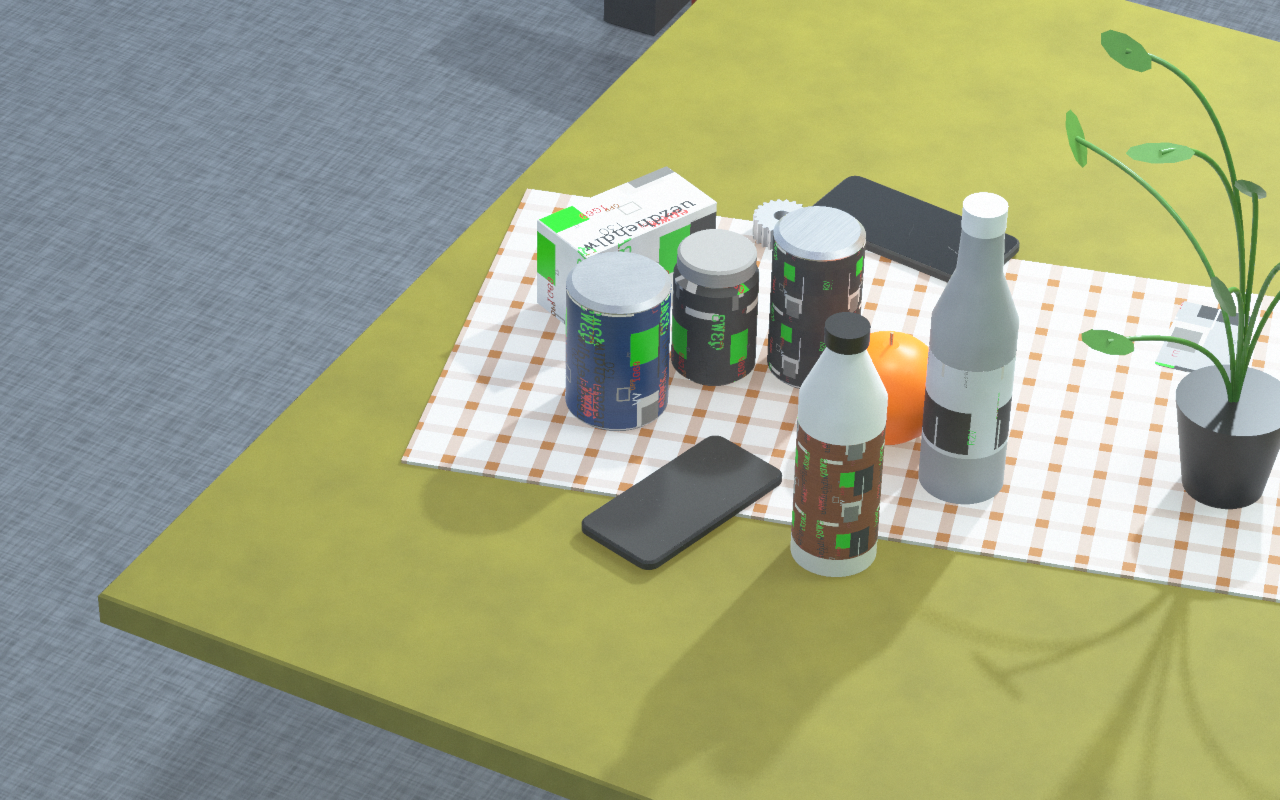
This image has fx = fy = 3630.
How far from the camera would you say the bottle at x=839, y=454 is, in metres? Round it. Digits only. 2.4
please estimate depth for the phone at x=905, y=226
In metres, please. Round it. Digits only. 2.8
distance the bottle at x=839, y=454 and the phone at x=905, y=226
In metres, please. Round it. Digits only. 0.4
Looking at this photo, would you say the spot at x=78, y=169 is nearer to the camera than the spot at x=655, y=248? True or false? false
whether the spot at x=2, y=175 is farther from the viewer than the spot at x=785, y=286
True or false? true
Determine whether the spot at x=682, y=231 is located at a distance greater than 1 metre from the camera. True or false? true
